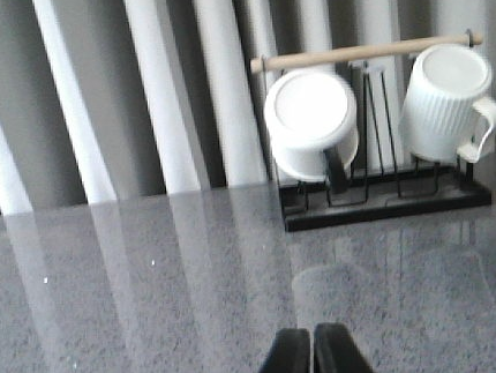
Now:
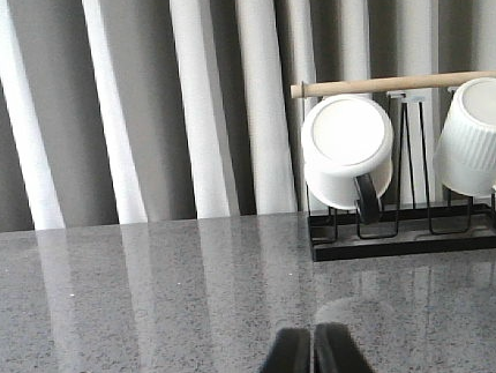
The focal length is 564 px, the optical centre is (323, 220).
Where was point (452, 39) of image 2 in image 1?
[414, 1]
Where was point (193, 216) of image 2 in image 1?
[162, 190]
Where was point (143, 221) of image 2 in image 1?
[113, 199]
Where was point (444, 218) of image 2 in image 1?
[413, 181]
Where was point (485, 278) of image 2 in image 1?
[453, 240]
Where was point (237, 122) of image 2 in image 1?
[200, 96]
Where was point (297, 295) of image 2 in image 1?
[271, 267]
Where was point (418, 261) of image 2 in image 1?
[388, 226]
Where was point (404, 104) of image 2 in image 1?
[366, 74]
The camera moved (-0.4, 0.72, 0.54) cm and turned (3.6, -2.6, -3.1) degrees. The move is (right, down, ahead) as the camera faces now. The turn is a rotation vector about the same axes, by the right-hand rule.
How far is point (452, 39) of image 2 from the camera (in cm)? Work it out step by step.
Match in image 1: (414, 1)
Lens distortion: small
Without the rotation = (414, 1) rotated by (-3.6, 2.6, 3.1) degrees = (449, 45)
Parallax in y = 45 − 39 = 6 px, too small to triangulate
Depth by eye ≈ 76.0 cm
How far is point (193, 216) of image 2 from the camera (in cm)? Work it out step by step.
Match in image 1: (162, 190)
Lens distortion: small
Without the rotation = (162, 190) rotated by (-3.6, 2.6, 3.1) degrees = (190, 218)
Parallax in x = 190 − 193 = -3 px, too small to triangulate
Depth by eye ≈ 82.9 cm
